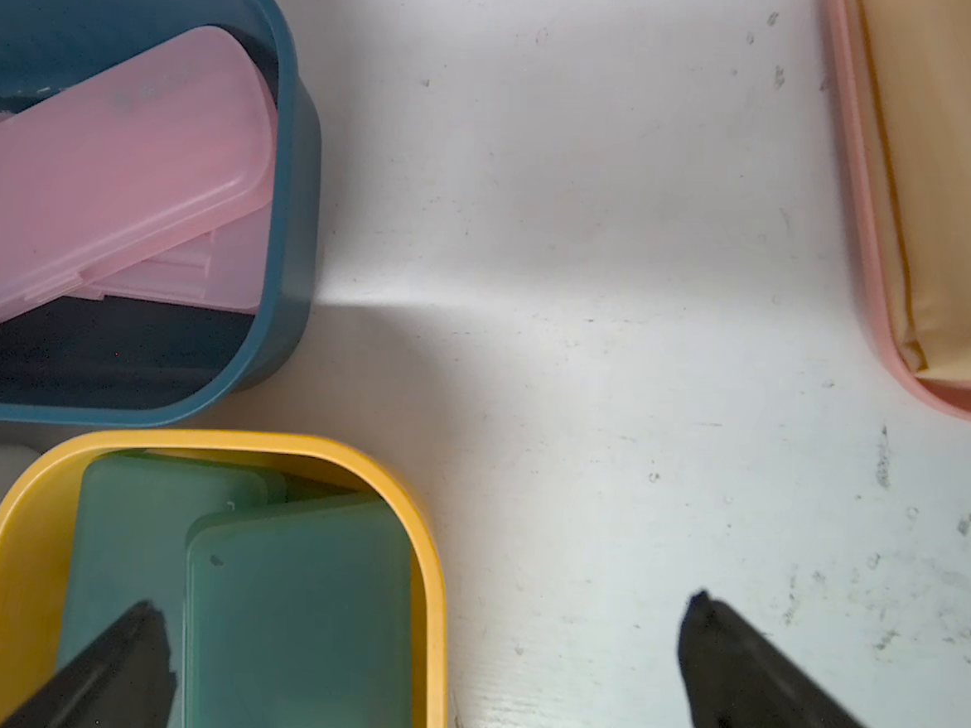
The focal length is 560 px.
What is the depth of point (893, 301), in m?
0.209
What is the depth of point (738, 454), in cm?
22.1
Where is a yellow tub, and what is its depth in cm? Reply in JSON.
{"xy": [20, 591], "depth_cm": 19.8}
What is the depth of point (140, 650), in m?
0.089
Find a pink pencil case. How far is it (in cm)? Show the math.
Location: (125, 166)
Opposite edges: (6, 118), (84, 288)
Span in pixels = √((84 - 6)² + (288 - 118)²) = 187 px
Physical span ≈ 8.0 cm
Distance from the camera = focal length · physical span / span in pixels = 560 · 8.0 / 187 = 24.0 cm
